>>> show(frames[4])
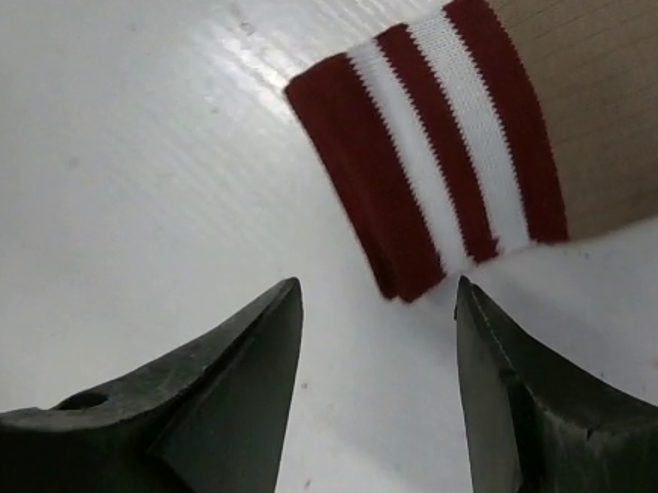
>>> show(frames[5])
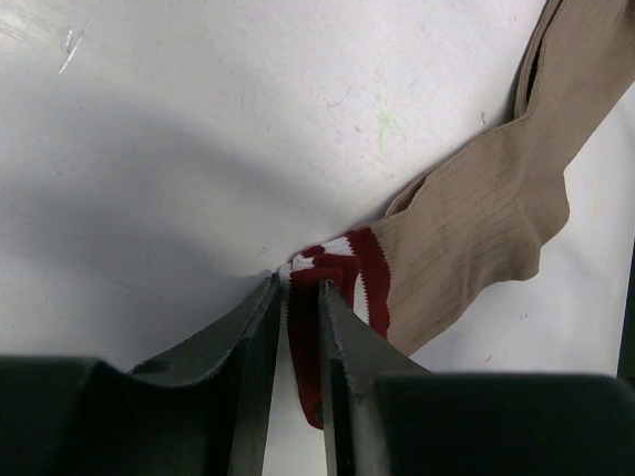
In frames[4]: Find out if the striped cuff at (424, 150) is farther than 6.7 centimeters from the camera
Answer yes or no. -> yes
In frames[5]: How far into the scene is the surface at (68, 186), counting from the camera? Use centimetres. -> The depth is 10.8 centimeters.
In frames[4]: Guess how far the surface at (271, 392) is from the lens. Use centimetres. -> The depth is 11.9 centimeters.
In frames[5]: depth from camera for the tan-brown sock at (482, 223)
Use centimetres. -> Somewhere near 21.3 centimeters.
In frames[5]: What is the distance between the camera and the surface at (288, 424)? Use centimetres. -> Roughly 17.7 centimeters from the viewpoint.
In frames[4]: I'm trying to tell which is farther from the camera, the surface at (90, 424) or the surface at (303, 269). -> It would be the surface at (303, 269).
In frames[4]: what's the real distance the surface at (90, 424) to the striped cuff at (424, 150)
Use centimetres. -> ~12.3 centimeters
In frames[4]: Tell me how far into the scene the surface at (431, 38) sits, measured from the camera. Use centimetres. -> It's about 15.6 centimeters away.
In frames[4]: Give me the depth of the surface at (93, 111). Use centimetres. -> The camera is 19.2 centimeters from the surface at (93, 111).
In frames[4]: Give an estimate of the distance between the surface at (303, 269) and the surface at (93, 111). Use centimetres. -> Just about 8.2 centimeters.
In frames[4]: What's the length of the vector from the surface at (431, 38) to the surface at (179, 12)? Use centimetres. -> That's roughly 7.3 centimeters.
